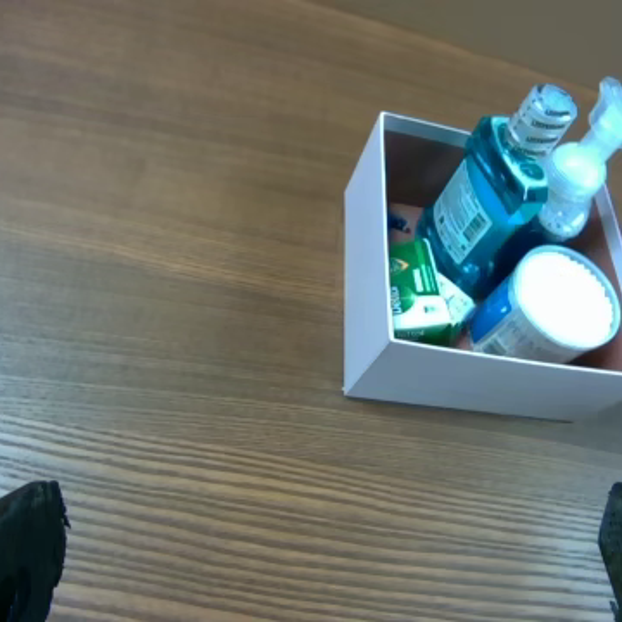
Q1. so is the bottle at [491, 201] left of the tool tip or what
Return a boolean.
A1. false

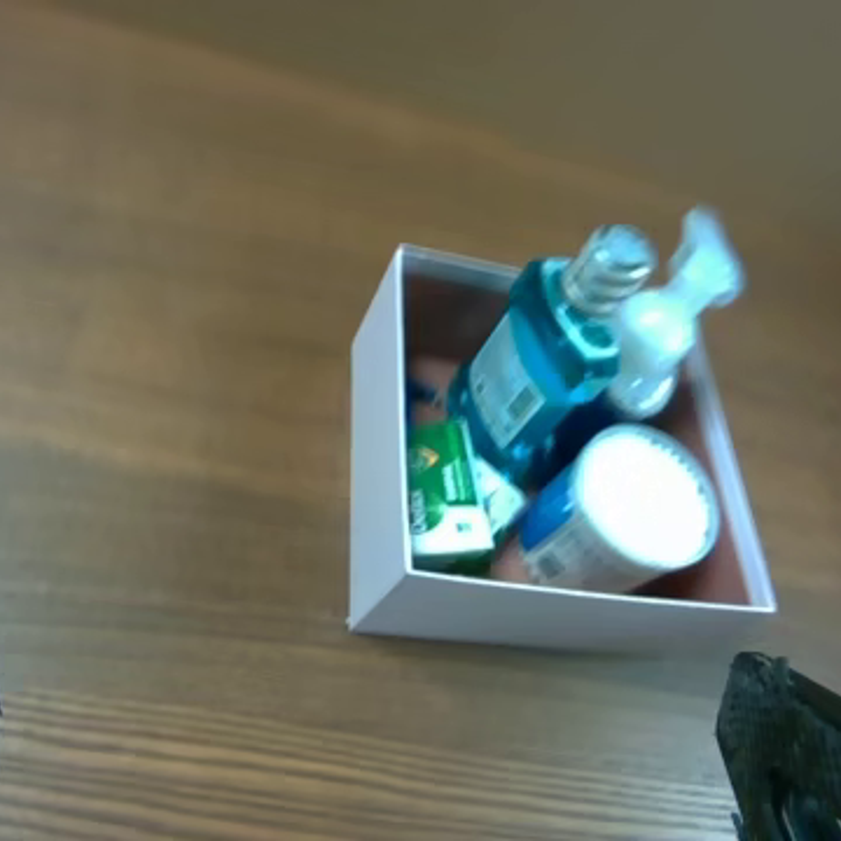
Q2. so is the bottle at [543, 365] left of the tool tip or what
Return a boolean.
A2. false

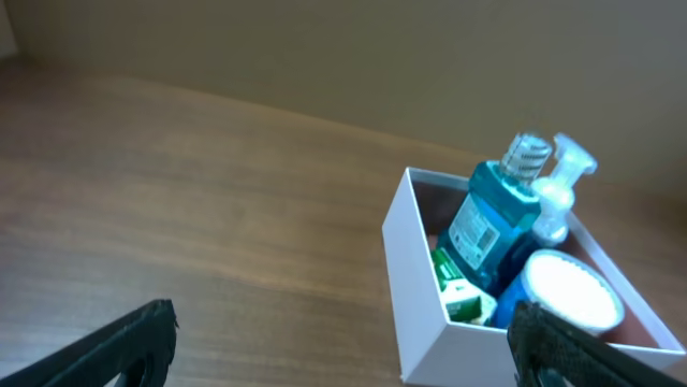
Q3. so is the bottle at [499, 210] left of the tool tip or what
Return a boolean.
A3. false

